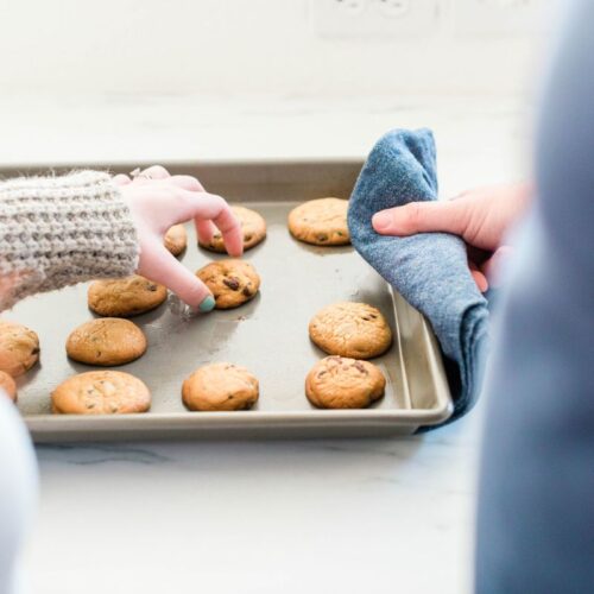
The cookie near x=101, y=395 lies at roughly 94.5 cm from the camera.
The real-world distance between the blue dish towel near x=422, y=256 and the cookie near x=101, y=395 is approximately 25.5 cm.
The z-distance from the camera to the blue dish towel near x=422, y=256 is 99.5 cm.
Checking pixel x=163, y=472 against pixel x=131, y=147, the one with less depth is pixel x=163, y=472.
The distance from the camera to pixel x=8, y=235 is 94.0 cm.
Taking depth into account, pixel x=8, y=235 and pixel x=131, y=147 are 37.1 cm apart.
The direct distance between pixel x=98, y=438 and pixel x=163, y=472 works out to 5.1 cm.
